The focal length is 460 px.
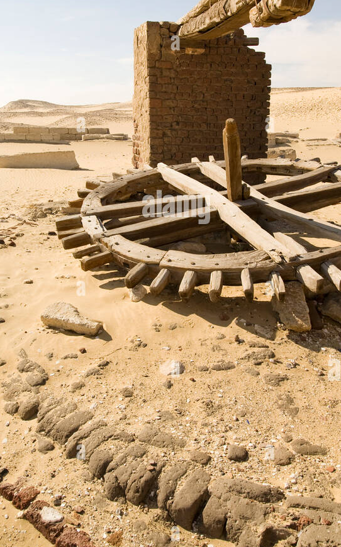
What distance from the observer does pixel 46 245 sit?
634 centimetres

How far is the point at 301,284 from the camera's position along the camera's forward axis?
3.93 meters

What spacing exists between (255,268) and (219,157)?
14.8 feet

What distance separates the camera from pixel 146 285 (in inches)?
179

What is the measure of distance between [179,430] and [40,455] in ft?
2.75

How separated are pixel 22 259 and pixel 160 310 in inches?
94.3

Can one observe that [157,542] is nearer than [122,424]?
Yes

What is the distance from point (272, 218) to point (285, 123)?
1115 inches

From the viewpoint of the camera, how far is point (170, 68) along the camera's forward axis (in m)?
7.19

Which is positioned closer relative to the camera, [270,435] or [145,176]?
[270,435]

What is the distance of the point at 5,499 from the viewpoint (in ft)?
8.46

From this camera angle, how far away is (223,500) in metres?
2.41

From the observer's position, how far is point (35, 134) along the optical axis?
2139 centimetres

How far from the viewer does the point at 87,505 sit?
2505mm

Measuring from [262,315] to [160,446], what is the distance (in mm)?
1724

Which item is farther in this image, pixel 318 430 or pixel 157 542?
pixel 318 430

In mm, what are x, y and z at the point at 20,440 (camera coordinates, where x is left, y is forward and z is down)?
(928, 2952, 1026)

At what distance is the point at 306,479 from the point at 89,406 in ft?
4.65

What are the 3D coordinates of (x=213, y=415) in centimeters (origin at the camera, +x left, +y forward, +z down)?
(-28, 302, 90)

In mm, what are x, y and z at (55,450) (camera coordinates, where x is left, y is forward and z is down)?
(693, 2869, 1053)

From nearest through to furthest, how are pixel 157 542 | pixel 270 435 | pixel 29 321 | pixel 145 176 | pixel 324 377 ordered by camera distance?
pixel 157 542 < pixel 270 435 < pixel 324 377 < pixel 29 321 < pixel 145 176

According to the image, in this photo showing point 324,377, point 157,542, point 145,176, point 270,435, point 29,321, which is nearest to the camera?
point 157,542

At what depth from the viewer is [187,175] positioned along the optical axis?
6.80m
